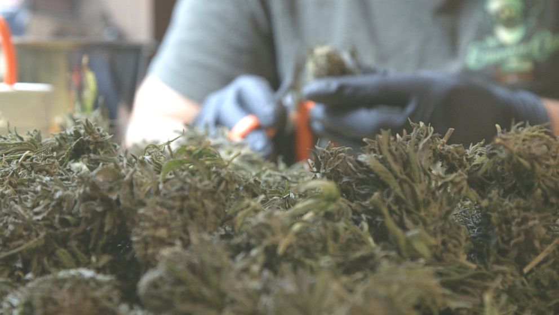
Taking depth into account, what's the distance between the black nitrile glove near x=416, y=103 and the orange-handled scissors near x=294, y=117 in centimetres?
11.7 cm
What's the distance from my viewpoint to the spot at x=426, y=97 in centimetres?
69.4 cm
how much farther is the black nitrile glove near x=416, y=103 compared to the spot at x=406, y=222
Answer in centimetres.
31.0 cm
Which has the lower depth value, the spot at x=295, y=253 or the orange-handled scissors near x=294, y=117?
The spot at x=295, y=253
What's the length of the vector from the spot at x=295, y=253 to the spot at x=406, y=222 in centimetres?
5.1 cm
